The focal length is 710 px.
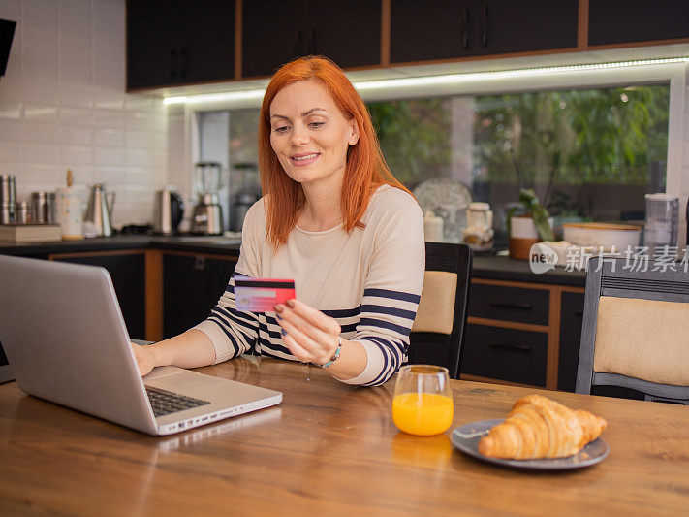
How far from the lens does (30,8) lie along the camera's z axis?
3.71m

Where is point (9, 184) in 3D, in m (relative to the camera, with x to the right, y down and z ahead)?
(-1.68, -0.37, 3.56)

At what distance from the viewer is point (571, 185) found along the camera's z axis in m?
3.24

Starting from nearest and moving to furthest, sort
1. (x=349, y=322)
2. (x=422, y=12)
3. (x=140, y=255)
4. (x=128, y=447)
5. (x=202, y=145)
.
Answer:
(x=128, y=447), (x=349, y=322), (x=422, y=12), (x=140, y=255), (x=202, y=145)

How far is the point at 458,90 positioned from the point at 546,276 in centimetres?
129

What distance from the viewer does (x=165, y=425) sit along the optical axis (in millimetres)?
962

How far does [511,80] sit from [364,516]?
9.39 ft

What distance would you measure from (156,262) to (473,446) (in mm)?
3047

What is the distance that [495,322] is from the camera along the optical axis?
265 cm

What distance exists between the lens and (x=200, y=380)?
48.2 inches

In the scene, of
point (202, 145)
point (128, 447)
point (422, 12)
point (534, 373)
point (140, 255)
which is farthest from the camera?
point (202, 145)

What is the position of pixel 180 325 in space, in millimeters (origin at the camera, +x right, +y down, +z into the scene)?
(-861, 352, 3722)

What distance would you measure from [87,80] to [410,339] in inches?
124

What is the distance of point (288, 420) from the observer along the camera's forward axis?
1.04 meters

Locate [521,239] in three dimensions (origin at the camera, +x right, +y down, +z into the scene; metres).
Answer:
(0.74, -0.08, 2.95)

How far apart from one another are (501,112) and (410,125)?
50cm

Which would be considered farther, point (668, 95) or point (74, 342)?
point (668, 95)

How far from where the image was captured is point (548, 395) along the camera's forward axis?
3.98 feet

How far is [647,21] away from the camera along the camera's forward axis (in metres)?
2.59

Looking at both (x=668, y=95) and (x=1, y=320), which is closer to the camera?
(x=1, y=320)

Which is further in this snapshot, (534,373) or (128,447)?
(534,373)

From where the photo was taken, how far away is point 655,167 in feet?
9.90

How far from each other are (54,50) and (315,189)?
2847 millimetres
